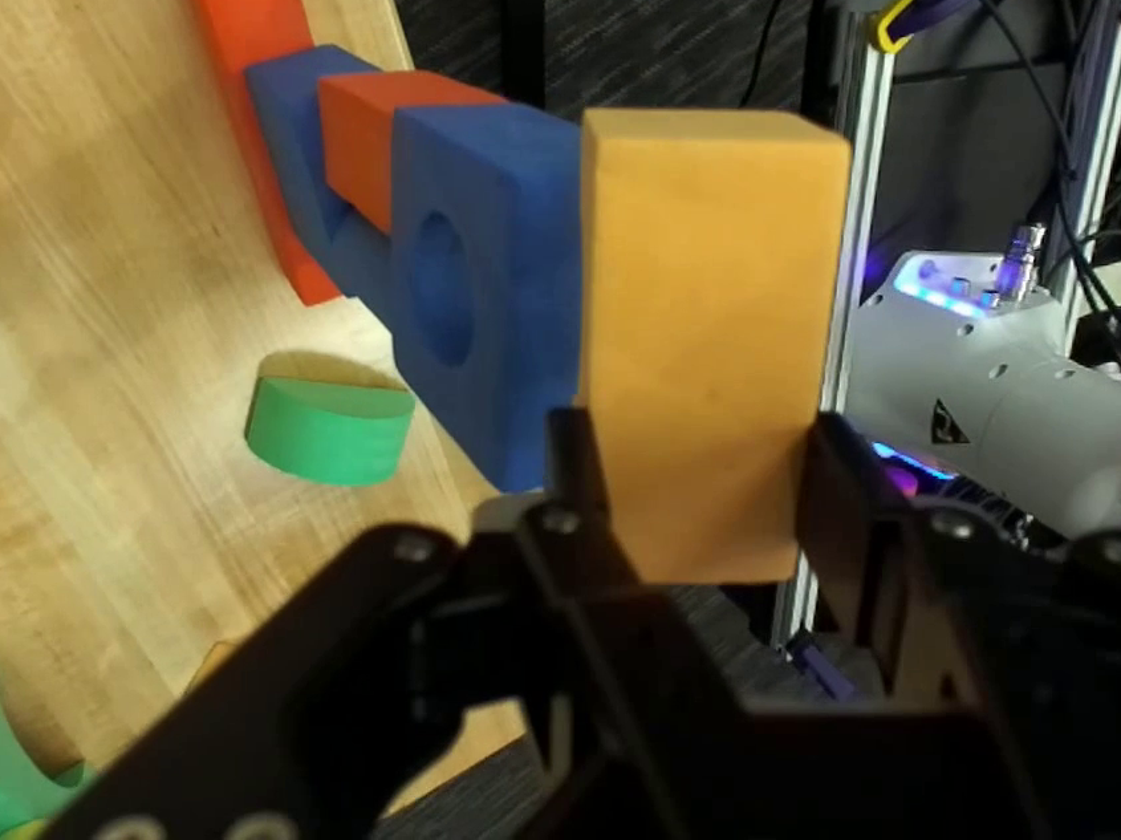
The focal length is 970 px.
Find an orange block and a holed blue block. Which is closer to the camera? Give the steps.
Orange block: pixel (365, 98), depth: about 27.7 cm
Holed blue block: pixel (341, 238), depth: about 33.3 cm
Depths: 27.7 < 33.3
Answer: orange block
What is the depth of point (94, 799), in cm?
8.0
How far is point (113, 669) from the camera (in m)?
0.509
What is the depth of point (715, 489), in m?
0.172
